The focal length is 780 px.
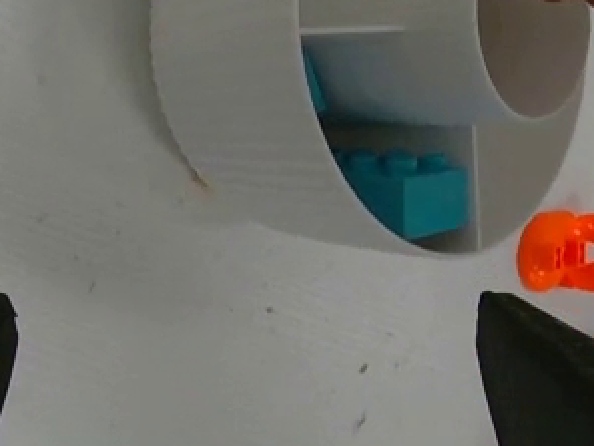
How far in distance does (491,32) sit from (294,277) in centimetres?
13.4

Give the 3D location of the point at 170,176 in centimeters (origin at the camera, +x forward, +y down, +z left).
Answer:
(29.0, -1.7, 4.7)

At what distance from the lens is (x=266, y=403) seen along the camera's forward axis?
335mm

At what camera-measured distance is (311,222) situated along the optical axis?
0.248m

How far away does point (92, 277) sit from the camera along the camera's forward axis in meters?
0.273

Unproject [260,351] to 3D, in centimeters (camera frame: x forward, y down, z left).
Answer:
(33.0, 5.4, 1.6)

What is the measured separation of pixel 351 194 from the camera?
0.222 metres

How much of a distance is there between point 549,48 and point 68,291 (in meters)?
0.180

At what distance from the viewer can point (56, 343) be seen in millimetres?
267

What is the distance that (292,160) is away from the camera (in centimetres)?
22.5

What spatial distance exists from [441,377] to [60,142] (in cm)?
24.8

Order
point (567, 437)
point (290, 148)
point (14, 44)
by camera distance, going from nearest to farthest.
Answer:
1. point (567, 437)
2. point (290, 148)
3. point (14, 44)

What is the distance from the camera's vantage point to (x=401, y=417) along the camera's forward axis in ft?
1.311

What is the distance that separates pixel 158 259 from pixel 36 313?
0.164ft

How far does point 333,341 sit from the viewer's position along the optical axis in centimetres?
36.0

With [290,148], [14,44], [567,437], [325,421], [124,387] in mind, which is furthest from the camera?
[325,421]

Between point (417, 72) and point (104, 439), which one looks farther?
point (104, 439)

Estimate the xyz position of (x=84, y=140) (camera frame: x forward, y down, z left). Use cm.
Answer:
(26.5, -2.8, 7.3)

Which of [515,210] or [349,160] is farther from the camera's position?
[515,210]

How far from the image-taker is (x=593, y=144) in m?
0.498

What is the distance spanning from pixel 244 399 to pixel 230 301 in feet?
0.144

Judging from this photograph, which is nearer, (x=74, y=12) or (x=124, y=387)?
(x=74, y=12)

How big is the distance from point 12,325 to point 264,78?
9.9 cm
